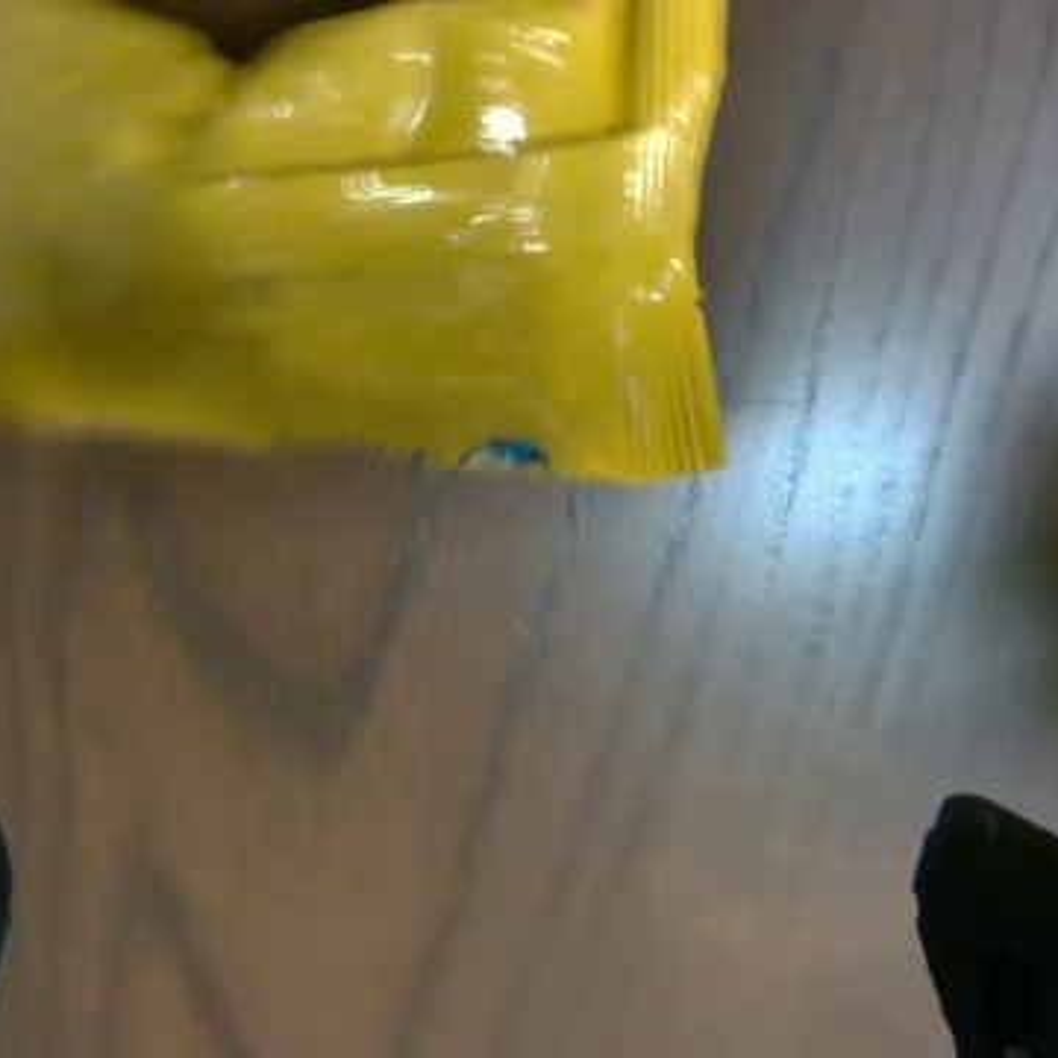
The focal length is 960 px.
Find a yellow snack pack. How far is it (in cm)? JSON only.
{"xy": [336, 245], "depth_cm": 10.4}
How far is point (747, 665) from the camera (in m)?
0.151
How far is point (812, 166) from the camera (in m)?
0.118
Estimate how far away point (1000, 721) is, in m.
0.151
